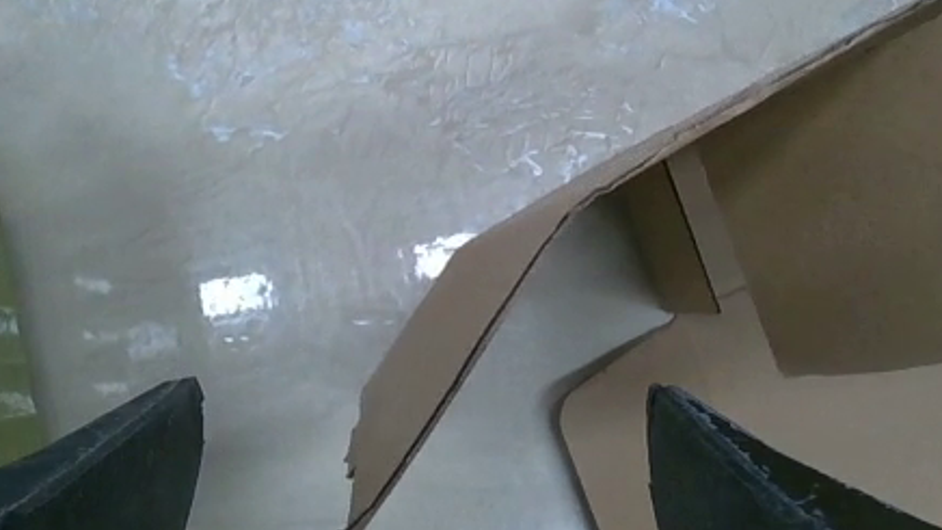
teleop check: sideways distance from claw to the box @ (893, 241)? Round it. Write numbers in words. eight centimetres right
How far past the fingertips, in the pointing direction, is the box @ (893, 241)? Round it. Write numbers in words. two centimetres
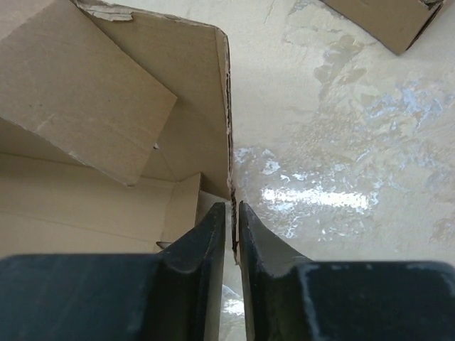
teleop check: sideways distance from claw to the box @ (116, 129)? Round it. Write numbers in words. five centimetres left
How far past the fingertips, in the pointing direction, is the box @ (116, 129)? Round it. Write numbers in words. one centimetre
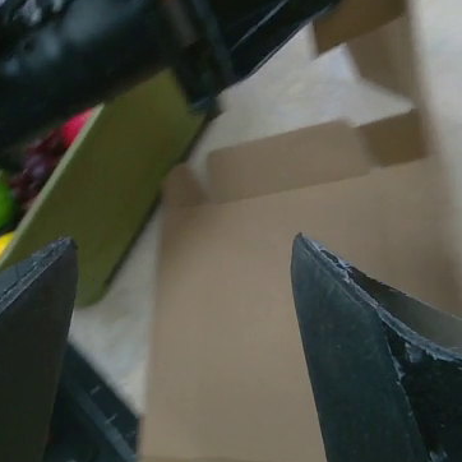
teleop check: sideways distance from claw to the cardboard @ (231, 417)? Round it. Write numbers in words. four centimetres right
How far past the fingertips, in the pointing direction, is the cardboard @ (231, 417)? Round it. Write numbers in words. five centimetres
